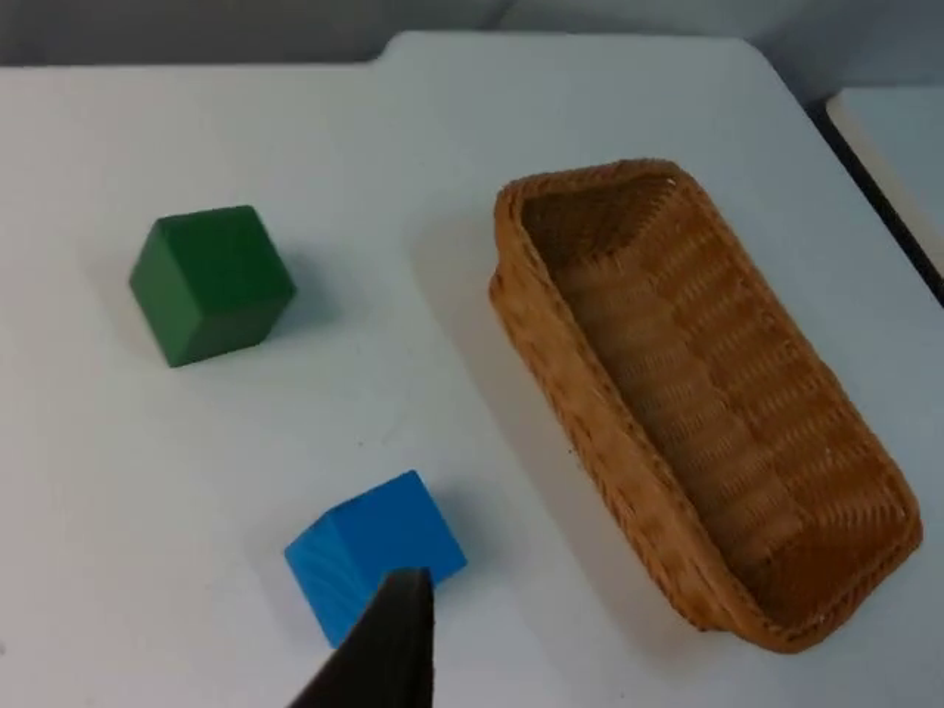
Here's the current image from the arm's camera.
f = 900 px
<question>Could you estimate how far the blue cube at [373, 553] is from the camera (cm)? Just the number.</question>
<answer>37.0</answer>
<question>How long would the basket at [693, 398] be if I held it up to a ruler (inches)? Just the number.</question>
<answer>11.7</answer>
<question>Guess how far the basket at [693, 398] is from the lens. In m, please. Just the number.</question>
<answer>0.603</answer>
